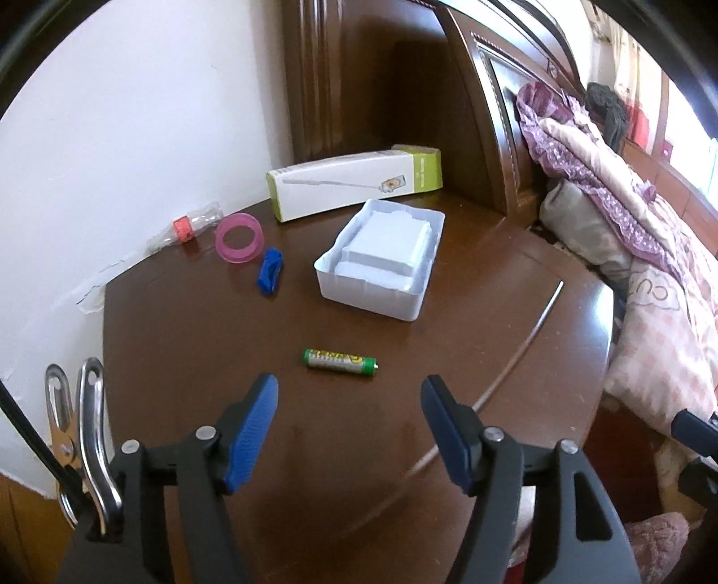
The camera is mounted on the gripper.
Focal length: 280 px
### Which one's nearer, pixel <254, 96> or the white tray @ <382, 261>?
white tray @ <382, 261>

### Between the blue clip @ <269, 272> and the nightstand @ <516, 315>, how far is it, in meters?
0.202

### 0.3 m: is the nightstand @ <516, 315> farther than that from the camera?
nope

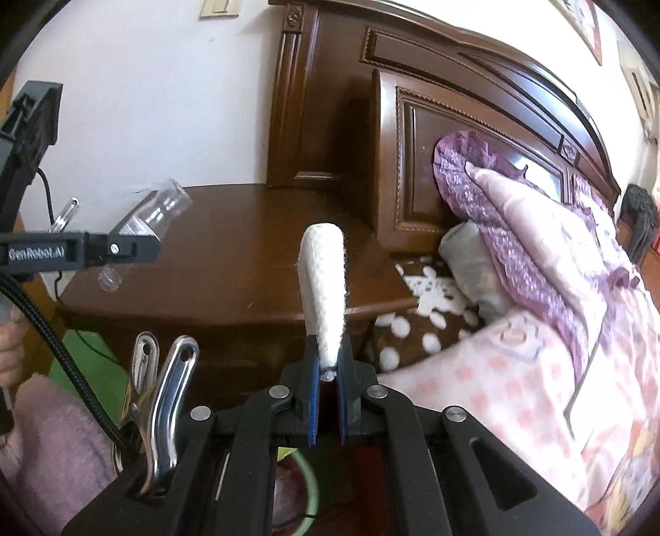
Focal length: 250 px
### Which one's nearer, the white sponge @ <324, 289> or the raised headboard panel @ <413, 165>?
white sponge

### Between the raised headboard panel @ <413, 165> and pixel <437, 373>, how far is it, in meters?
0.343

### 0.2 m: is pixel <347, 255> farther than that from the camera?
yep

